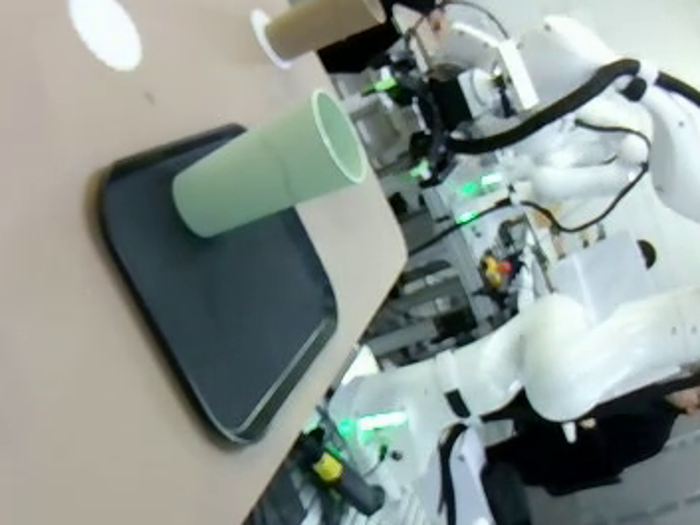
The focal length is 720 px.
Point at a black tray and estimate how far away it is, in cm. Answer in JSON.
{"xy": [238, 306], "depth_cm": 68.1}
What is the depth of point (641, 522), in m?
3.864
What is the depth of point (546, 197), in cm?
233.2
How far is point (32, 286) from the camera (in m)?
0.461
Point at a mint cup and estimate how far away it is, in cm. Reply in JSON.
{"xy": [304, 155], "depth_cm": 56.8}
